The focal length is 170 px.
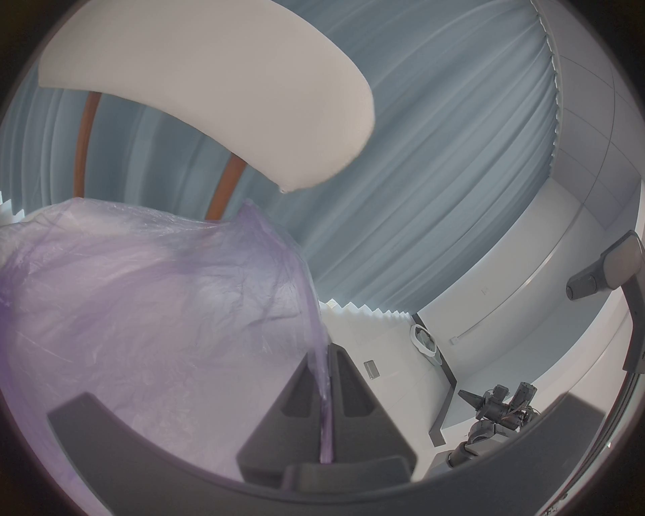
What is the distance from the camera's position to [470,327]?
1.45 m

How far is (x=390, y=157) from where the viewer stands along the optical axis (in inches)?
19.15

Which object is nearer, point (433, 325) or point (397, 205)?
point (397, 205)

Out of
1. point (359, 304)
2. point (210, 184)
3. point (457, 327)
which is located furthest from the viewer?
point (457, 327)

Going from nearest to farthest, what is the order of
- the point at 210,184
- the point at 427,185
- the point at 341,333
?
the point at 210,184 < the point at 427,185 < the point at 341,333

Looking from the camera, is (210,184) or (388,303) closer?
(210,184)

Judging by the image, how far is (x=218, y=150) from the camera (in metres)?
0.34

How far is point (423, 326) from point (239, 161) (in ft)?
7.61

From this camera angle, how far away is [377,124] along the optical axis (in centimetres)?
42.6

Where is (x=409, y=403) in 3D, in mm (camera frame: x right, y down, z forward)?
(579, 969, 864)

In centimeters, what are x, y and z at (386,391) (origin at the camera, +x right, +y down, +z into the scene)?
(39.3, 80.8, 85.2)

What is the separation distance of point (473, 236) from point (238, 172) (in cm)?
154.3

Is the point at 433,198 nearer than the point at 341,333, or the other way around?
the point at 433,198

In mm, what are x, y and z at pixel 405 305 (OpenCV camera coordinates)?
(831, 464, 1586)

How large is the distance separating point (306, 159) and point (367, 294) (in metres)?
1.15

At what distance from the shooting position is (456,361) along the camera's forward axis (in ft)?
4.75

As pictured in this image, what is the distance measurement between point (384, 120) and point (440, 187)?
45.1 cm

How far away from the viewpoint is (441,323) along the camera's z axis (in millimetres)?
1693

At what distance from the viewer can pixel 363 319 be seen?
4.207ft

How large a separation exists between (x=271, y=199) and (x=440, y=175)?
0.71 meters

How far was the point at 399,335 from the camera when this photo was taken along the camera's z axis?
146.6 cm

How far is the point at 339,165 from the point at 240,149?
0.11m

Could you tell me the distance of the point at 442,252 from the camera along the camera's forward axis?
1075 mm
